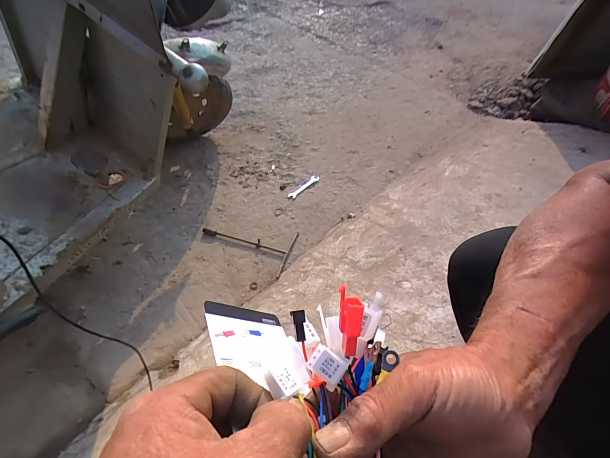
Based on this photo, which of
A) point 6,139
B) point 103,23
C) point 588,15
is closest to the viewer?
point 103,23

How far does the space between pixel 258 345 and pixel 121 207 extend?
78.8cm

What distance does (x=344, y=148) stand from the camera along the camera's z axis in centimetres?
140.4

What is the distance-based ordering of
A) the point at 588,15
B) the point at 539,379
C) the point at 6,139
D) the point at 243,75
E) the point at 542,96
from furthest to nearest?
1. the point at 243,75
2. the point at 542,96
3. the point at 588,15
4. the point at 6,139
5. the point at 539,379

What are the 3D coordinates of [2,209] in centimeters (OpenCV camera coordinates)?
(-68.1, -4.3, 76.4)

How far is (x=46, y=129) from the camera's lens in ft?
2.801

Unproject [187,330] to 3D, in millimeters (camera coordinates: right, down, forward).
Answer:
(-292, 254, 847)

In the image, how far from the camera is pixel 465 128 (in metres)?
1.521

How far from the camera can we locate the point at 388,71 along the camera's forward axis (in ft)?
6.863

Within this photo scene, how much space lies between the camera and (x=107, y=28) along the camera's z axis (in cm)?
69.1

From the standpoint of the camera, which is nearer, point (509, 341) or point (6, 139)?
point (509, 341)

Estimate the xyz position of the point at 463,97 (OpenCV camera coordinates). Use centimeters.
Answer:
(82.1, -68.3, 175.7)

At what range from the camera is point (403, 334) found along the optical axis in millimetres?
730

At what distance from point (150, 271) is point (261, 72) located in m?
1.378

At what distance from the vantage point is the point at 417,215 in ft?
3.425

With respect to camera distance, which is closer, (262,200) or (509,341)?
(509,341)

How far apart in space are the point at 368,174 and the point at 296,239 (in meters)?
0.432

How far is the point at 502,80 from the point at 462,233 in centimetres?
134.9

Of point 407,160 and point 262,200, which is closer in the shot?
point 262,200

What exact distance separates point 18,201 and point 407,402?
0.963 meters

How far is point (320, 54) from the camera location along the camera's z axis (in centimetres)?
218.1

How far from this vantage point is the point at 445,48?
2.322 meters

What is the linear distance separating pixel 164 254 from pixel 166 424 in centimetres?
94.6
